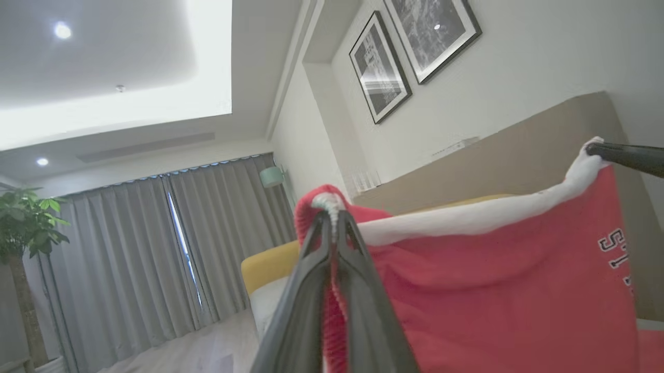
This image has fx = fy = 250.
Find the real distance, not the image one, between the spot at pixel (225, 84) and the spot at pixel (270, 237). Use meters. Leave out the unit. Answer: 2.03
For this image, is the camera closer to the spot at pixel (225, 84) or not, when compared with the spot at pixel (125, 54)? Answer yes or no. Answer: No.
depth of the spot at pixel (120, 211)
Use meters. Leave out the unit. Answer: 3.05
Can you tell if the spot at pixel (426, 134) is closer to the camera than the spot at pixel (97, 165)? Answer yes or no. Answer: Yes.
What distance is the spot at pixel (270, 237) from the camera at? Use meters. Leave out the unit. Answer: 3.63
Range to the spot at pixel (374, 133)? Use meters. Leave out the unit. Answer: 2.01
